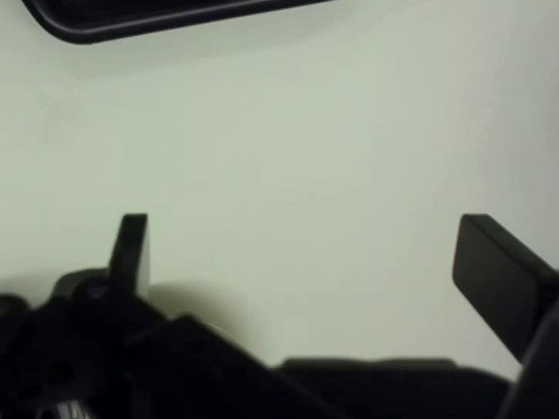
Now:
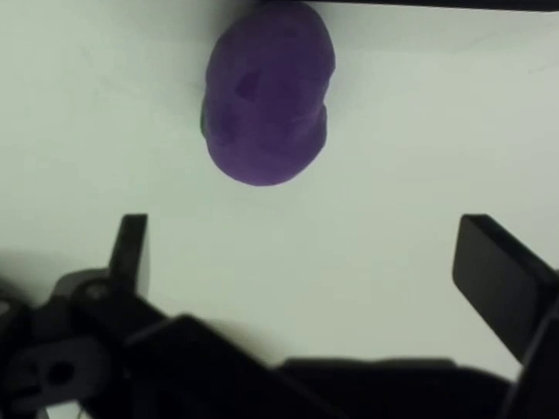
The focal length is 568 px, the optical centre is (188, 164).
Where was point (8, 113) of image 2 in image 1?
out of view
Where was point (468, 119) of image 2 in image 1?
[320, 85]
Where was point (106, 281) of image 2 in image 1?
on the gripper
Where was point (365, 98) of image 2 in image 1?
[247, 87]
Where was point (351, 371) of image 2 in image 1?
on the gripper
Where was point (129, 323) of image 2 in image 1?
on the gripper
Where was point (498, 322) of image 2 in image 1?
on the gripper
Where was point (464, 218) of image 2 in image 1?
on the gripper
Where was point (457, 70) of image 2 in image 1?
[301, 53]
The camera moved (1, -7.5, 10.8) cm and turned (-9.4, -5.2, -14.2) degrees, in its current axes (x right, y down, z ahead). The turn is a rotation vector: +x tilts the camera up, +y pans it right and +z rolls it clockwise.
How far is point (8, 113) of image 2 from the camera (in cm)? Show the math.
Match in image 1: out of view, so can't triangulate
Estimated depth ≈ 32.5 cm
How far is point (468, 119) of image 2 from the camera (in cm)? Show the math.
Match in image 1: (320, 85)
Lens distortion: small
With the camera's turn undone = (320, 85) rotated by (9.4, 5.2, 14.2) degrees = (409, 28)
Parallax in y = 28 - 119 = -91 px
Pixels from centre = 28 - 164 = -136 px
Depth = (focal length * move down - pixels from centre * move ahead) / parallax = (568 * (-7.5) - (-136) * 10.8) / (-91) = (-4260 - (-1468.8)) / (-91) = -2791.2 / (-91) = 30.7 cm
